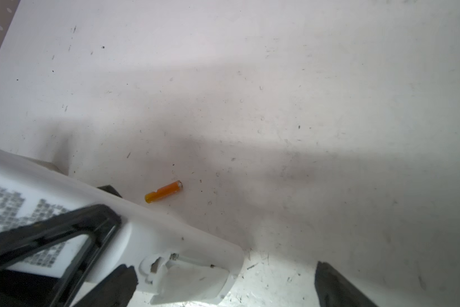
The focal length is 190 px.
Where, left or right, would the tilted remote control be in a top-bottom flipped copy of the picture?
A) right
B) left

B

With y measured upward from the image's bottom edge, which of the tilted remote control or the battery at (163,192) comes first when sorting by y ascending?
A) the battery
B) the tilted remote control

B

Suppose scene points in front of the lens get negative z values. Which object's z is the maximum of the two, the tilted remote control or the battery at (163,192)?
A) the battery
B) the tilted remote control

B

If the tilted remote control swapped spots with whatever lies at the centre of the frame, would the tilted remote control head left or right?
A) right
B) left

A

